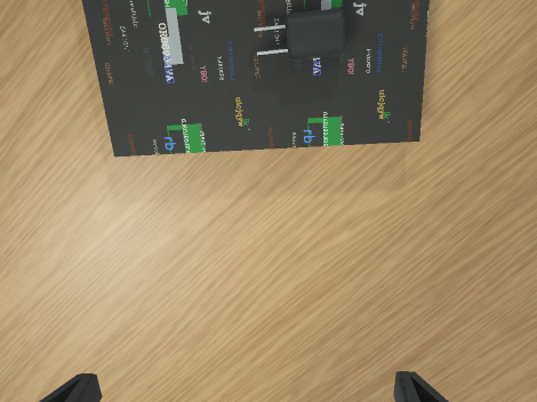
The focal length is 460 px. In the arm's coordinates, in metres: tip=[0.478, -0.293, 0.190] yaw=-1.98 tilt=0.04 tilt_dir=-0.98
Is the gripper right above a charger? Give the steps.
Charger: at (312, 34)
Where the gripper would land: (268, 139)
Error right in the image ≈ 0.027 m
Error up in the image ≈ 0.062 m
Image right, in the arm's axes = (cos(yaw), sin(yaw)) = (cos(-1.98), sin(-1.98)) = (-0.398, -0.917)
Image up, in the arm's axes = (-sin(yaw), cos(yaw)) = (0.917, -0.398)
Move = error right × image right + error up × image up = 0.027 × (-0.398, -0.917) + 0.062 × (0.917, -0.398) = (0.046, -0.049) m
New position = tip + move = (0.478, -0.293) + (0.046, -0.049) = (0.524, -0.342) m
Distance to move = √(0.046² + (-0.049)²) = 0.067 m
Lined up (within 0.02 m)? 0.067 ≥ 0.02, so no
